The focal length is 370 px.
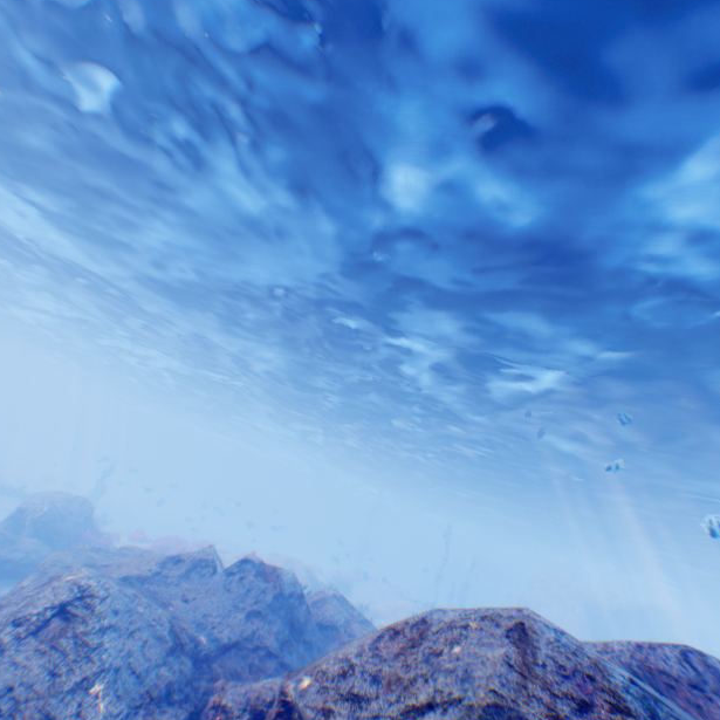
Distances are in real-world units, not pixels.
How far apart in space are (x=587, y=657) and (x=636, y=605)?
4666cm

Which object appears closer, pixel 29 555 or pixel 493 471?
pixel 29 555

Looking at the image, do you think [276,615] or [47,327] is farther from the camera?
[47,327]

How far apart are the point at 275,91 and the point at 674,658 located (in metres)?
10.9

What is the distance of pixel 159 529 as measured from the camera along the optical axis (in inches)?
1690

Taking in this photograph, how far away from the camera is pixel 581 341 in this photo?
11270 mm

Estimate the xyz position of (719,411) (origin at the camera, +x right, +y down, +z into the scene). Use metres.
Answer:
(11.56, 1.64, 11.97)

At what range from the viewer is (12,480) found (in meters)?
34.0

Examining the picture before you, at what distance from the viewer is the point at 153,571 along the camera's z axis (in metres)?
8.56

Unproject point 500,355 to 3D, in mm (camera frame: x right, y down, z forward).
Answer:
(5054, -183, 13427)

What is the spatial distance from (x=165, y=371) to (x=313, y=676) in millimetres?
35273

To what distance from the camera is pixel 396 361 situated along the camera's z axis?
54.7 feet

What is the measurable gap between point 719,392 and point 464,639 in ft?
41.3

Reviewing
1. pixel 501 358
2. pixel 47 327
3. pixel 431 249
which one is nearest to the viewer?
pixel 431 249

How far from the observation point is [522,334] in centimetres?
1194

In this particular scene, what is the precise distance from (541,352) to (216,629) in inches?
457

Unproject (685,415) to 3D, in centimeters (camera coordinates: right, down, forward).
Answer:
(1116, 187, 1277)

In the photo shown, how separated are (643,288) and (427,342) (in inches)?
274

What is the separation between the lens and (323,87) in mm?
7295

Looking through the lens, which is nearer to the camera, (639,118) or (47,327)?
(639,118)

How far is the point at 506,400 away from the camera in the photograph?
16418mm

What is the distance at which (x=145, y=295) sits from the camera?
19953mm

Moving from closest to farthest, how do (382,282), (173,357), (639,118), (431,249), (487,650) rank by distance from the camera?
1. (487,650)
2. (639,118)
3. (431,249)
4. (382,282)
5. (173,357)
